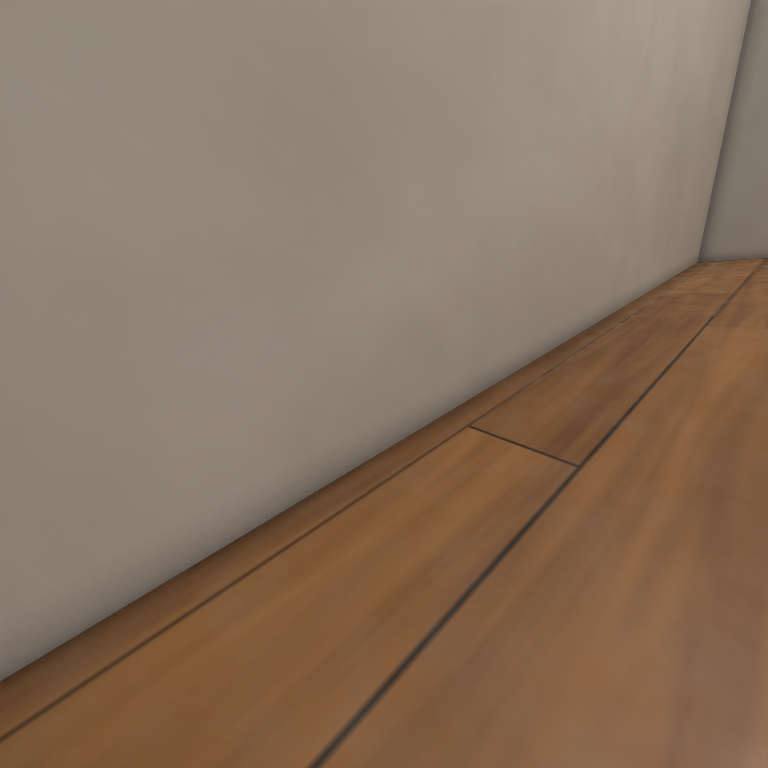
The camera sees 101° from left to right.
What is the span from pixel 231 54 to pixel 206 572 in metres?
0.352

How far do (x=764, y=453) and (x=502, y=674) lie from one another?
292mm

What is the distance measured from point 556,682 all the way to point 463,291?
340 mm

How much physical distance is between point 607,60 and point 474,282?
0.434 m

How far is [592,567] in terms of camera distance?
199mm

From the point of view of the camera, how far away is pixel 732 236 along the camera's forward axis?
1.065 m

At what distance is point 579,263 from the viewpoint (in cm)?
55.7

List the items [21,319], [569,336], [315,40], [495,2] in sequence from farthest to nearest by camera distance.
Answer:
[569,336] > [495,2] > [315,40] > [21,319]

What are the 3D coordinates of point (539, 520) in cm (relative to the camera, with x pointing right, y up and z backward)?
(11.6, -10.2, -23.7)

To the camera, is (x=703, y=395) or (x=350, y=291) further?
(x=703, y=395)

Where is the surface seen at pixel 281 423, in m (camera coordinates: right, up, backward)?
(-0.087, -0.033, -0.268)

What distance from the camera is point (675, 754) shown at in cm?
12.6

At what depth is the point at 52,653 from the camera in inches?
7.92

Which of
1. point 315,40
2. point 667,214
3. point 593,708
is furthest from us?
point 667,214

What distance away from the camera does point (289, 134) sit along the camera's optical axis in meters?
0.226

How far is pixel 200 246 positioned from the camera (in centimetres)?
20.7

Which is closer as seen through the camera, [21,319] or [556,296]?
[21,319]

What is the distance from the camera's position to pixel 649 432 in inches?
12.27

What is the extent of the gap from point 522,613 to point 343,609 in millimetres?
107

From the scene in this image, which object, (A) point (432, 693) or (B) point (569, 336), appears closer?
(A) point (432, 693)

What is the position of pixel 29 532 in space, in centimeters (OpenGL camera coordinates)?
(-20.5, -8.6, -18.4)

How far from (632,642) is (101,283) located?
0.345 m

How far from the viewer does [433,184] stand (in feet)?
1.040
